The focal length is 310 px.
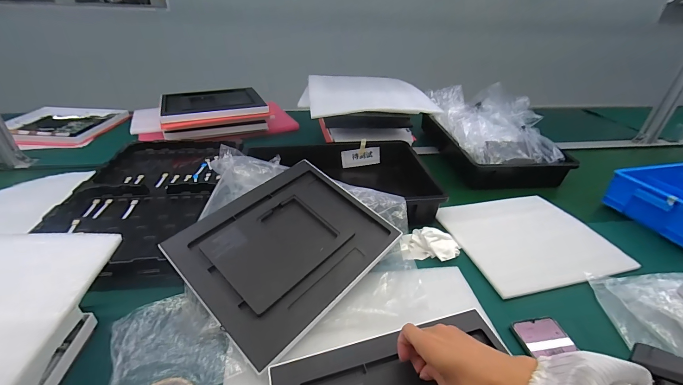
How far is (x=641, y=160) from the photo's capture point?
3.507ft

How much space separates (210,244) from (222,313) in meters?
0.114

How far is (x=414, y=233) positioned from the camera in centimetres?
61.9

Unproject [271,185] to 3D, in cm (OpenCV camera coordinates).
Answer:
(-12.9, -1.2, 57.0)

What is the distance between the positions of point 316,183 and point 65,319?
39.1 centimetres

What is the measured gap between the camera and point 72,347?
0.398 meters

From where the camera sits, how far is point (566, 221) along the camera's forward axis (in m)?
0.659

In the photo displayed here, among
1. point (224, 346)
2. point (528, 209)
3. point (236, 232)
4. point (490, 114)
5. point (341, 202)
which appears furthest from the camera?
point (490, 114)

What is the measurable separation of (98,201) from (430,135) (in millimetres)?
898

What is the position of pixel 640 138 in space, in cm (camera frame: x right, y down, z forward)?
(100.1, -18.1, 103.8)

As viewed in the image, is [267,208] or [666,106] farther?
[666,106]

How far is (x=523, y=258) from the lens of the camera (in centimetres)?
66.2

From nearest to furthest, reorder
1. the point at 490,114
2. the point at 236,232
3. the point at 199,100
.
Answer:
the point at 236,232 < the point at 490,114 < the point at 199,100

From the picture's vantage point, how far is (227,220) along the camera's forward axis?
0.514 m

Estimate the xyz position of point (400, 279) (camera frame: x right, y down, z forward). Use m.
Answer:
(0.093, 0.136, 0.488)

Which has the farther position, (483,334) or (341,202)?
(341,202)

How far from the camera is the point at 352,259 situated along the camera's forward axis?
503mm

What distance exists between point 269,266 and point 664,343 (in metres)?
0.572

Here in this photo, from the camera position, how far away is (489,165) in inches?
29.18

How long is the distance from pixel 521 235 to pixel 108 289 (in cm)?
76.6

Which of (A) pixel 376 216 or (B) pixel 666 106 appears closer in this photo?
(A) pixel 376 216

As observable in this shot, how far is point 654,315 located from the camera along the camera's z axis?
0.460 meters

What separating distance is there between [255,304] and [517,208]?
593 millimetres
